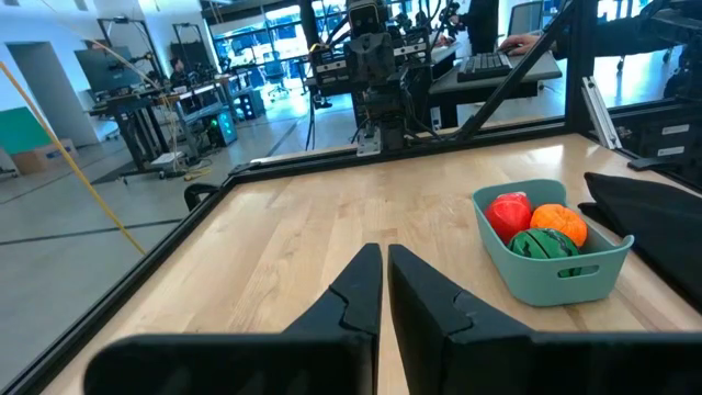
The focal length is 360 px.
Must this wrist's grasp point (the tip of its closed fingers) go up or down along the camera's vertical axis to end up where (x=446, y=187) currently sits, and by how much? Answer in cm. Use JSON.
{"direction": "up", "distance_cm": 4.2}

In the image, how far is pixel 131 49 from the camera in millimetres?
4083

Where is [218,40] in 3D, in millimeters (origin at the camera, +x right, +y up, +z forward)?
(-1714, 2042, 4475)

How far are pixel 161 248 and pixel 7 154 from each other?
637.1 centimetres

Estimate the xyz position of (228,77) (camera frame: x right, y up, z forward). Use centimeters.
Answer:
(-157.9, 155.9, 445.8)

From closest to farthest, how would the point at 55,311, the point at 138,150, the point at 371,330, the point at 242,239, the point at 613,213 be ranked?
1. the point at 371,330
2. the point at 613,213
3. the point at 242,239
4. the point at 55,311
5. the point at 138,150

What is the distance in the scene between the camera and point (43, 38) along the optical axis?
4515 mm

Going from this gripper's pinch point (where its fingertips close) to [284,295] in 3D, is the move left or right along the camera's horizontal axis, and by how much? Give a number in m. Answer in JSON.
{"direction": "left", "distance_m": 0.090}

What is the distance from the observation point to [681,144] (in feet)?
2.19

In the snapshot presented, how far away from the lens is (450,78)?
1.14 m

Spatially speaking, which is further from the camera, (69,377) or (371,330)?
(69,377)

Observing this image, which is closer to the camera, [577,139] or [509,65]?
[577,139]

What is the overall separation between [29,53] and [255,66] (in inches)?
116.82

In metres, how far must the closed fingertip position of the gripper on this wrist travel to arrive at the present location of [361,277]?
0.03

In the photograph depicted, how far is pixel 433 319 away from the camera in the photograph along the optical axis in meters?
0.07

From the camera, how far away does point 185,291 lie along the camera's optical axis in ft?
1.49

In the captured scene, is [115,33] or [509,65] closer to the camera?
[509,65]

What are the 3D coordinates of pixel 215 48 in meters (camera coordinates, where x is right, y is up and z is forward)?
(-1.765, 1.940, 4.498)

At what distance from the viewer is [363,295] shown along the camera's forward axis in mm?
72

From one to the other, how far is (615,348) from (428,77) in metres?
1.14

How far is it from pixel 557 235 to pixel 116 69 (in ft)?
14.37

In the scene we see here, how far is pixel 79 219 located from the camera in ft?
11.01

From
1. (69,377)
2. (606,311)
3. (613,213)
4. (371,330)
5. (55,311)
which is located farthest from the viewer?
(55,311)

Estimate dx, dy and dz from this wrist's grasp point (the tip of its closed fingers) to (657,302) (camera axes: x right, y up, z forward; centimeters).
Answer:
(25.3, -6.9, 19.4)

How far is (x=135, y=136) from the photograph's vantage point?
13.233ft

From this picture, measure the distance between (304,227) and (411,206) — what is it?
6.70 inches

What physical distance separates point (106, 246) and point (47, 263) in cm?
41.0
